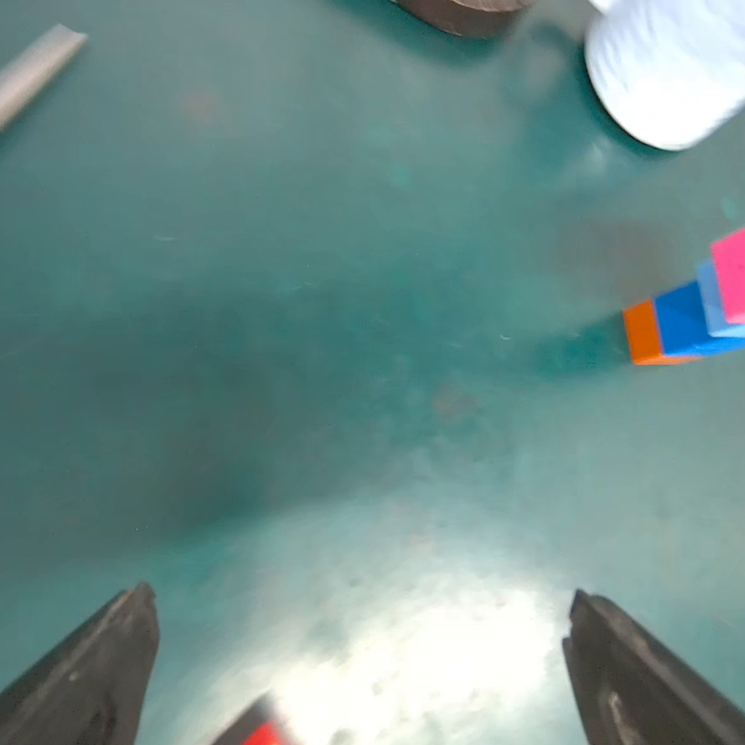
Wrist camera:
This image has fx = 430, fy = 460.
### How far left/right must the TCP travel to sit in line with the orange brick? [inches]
right by 6.1

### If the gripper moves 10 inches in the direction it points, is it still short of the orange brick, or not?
no

